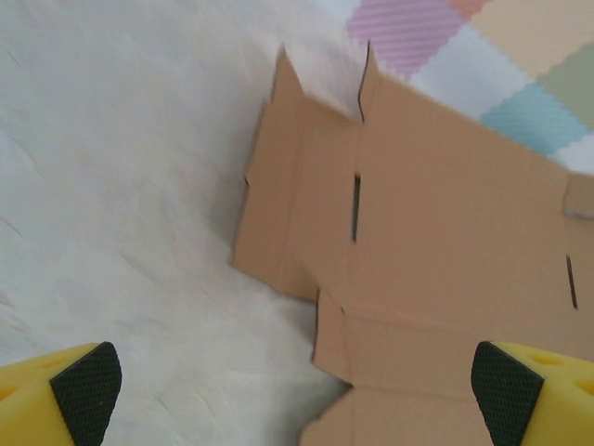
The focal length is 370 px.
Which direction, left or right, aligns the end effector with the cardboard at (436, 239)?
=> right
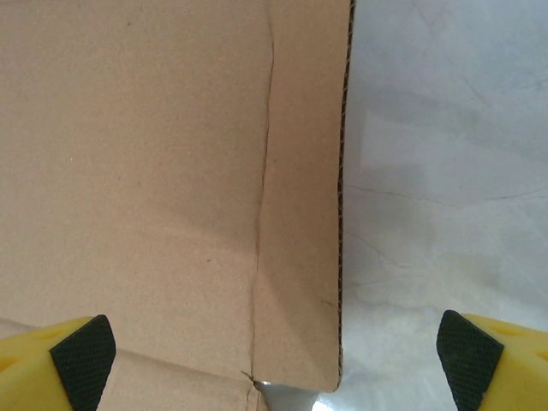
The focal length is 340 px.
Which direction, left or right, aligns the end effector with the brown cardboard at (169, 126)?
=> left
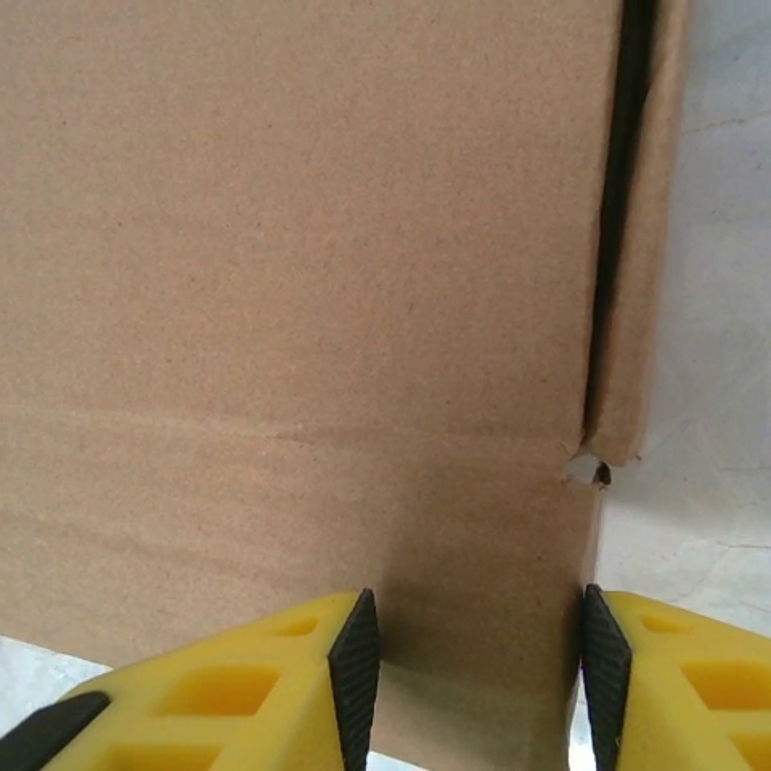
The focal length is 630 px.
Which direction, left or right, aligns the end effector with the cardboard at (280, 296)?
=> left
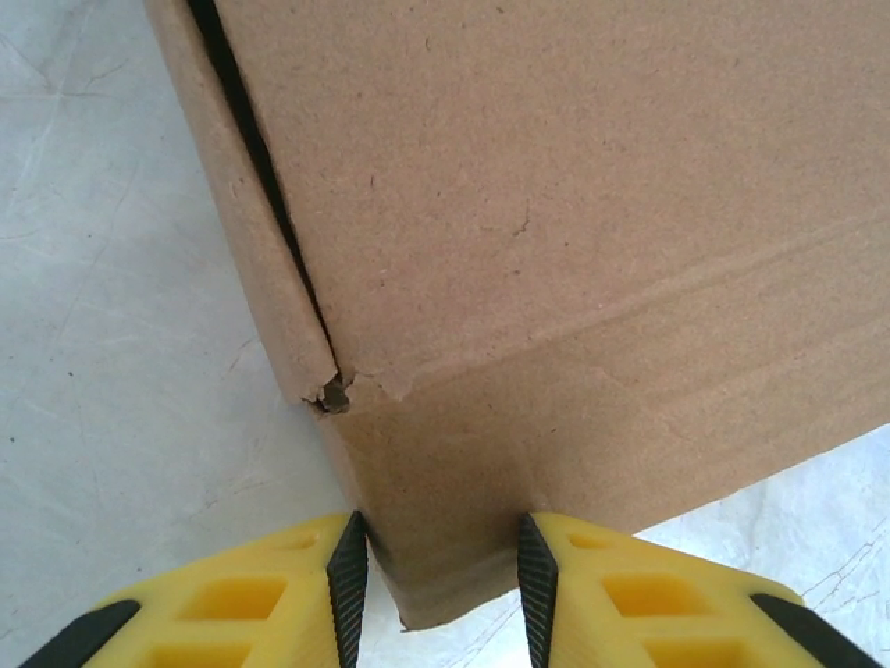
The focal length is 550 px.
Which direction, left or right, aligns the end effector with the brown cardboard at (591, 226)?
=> right
